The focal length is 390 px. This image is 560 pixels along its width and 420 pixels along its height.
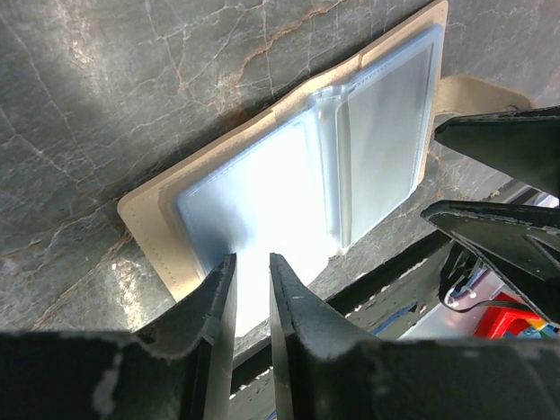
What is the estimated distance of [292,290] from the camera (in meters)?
0.104

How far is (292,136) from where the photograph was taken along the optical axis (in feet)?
0.463

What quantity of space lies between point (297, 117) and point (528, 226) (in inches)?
3.62

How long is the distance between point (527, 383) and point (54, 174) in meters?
0.102

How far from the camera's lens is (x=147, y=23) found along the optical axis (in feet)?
0.305

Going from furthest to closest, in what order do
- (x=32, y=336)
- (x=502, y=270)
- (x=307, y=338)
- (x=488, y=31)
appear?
(x=488, y=31) > (x=502, y=270) > (x=307, y=338) > (x=32, y=336)

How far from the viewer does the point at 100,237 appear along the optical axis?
11.3 cm

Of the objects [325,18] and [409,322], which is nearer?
[325,18]

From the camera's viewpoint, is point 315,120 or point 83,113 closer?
point 83,113

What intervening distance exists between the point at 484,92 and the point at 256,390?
0.715 feet

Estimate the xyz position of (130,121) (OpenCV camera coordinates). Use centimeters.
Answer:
(-4.0, -2.4, 10.2)

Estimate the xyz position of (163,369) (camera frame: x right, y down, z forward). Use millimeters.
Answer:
(-13, 17, 42)

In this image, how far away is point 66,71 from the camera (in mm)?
86

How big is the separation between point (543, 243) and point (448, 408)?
148mm

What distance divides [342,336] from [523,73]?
28.5 cm

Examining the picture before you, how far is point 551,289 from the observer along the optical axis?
6.79 inches

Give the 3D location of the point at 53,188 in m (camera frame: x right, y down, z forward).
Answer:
(-0.059, -0.006, 0.097)

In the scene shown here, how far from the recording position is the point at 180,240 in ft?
0.433

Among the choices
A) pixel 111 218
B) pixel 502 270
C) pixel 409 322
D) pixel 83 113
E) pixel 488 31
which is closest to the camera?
pixel 83 113

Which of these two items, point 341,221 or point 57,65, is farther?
point 341,221

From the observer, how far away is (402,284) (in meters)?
0.338

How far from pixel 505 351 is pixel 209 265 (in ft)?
0.399

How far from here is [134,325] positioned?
14.2cm
